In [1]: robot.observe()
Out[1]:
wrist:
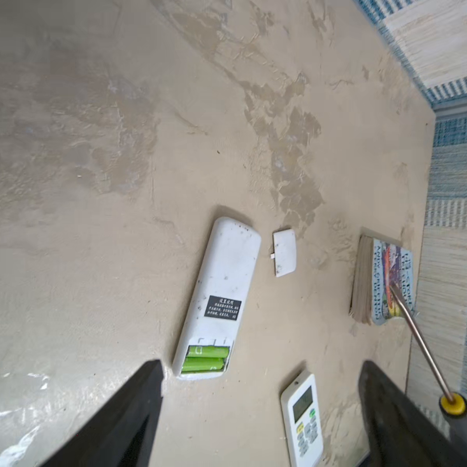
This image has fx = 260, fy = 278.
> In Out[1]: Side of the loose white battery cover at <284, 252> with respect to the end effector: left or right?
right
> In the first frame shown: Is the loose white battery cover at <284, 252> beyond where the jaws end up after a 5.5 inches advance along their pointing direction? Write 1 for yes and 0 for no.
1
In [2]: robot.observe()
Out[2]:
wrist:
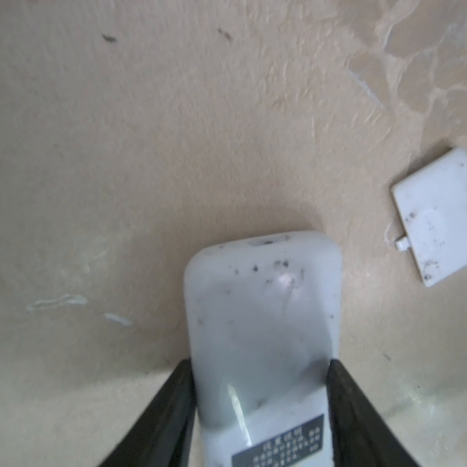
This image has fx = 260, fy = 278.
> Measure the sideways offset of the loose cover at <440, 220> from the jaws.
3.0 inches to the right
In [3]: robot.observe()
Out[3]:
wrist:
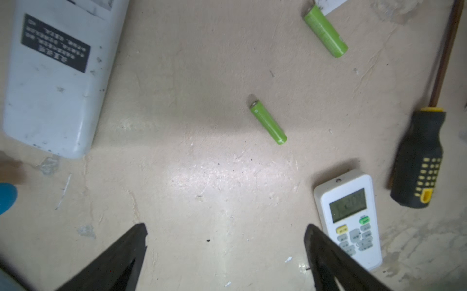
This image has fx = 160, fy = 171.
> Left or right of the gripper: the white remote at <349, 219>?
right
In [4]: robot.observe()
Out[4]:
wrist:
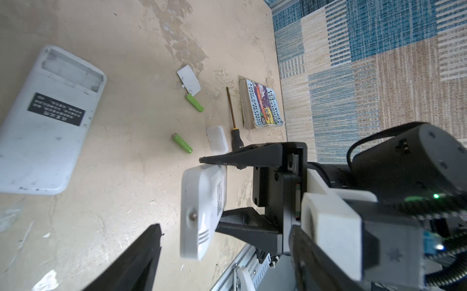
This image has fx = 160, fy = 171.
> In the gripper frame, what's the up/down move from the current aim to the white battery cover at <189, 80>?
1.8 inches up
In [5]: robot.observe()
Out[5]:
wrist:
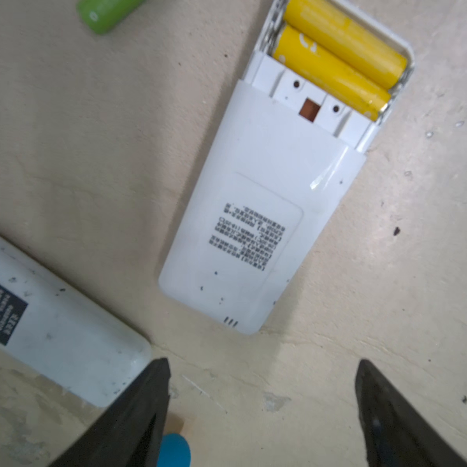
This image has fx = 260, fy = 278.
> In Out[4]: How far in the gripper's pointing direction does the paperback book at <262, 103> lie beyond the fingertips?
16.8 inches
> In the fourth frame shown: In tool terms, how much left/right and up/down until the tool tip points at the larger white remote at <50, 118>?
6.4 inches to the left, then 1.4 inches up
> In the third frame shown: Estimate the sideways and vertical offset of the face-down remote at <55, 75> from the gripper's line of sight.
4.3 inches to the left, then 3.0 inches up
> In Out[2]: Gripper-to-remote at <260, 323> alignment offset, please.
0.0 inches to the right, then 1.0 inches up
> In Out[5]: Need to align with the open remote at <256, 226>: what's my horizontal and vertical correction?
0.0 inches to the left, then 1.6 inches up
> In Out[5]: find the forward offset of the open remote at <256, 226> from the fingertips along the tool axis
1.2 inches
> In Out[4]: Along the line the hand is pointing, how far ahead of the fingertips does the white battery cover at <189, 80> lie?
10.2 inches
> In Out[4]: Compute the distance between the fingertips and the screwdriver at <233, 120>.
12.8 inches
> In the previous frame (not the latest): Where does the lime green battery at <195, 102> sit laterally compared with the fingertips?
2.0 inches to the left
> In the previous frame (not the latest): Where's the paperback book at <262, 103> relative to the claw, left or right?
right
